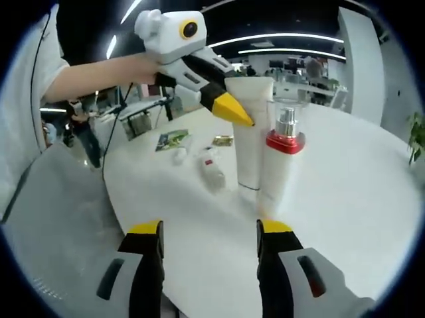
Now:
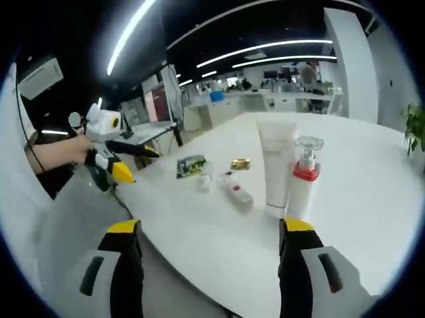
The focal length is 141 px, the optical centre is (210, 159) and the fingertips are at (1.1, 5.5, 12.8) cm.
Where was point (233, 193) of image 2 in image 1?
[204, 168]
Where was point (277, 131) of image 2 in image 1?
[251, 88]
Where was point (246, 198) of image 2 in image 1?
[217, 174]
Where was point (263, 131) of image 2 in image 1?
[235, 88]
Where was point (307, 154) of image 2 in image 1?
[284, 115]
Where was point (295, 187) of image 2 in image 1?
[271, 162]
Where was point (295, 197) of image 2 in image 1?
[271, 175]
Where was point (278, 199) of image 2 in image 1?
[252, 179]
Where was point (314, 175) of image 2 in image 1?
[294, 145]
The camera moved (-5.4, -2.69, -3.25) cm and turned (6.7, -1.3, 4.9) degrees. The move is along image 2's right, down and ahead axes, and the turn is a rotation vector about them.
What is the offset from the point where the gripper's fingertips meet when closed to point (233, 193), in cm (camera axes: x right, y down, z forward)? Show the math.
Same point in image 1: (204, 168)
Lens distortion: small
With the camera's turn undone = (204, 168) rotated by (-6.7, 1.3, -4.9) degrees = (209, 185)
Disparity in x = 209 − 233 = -24 px
Pixels from centre = 209 − 210 = -1 px
Depth = (focal length × move right − pixels from centre × move ahead) ÷ disparity = (141 × (-5.4) − (-1) × (-3.25)) ÷ (-24) = (-761.4 − 3.25) ÷ (-24) = -764.65 ÷ (-24) = 31.9 cm
Right of the camera ≈ 5.4 cm
Down from the camera ≈ 7.9 cm
From the fingertips = (right, down, depth) − fingertips = (5.4, 7.9, 31.9) − (1.1, 5.5, 12.8) = (4.3, 2.4, 19.1) cm
Between the fingers? no
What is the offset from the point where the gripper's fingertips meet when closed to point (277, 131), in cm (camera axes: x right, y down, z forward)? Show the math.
Same point in image 1: (251, 88)
Lens distortion: too large to triangulate
Depth ≈ 17.8 cm
Right of the camera ≈ 9.5 cm
Down from the camera ≈ -4.0 cm
From the fingertips = (right, down, depth) − fingertips = (9.5, -4.0, 17.8) − (1.1, 5.5, 12.8) = (8.4, -9.5, 5.0) cm
Between the fingers? no
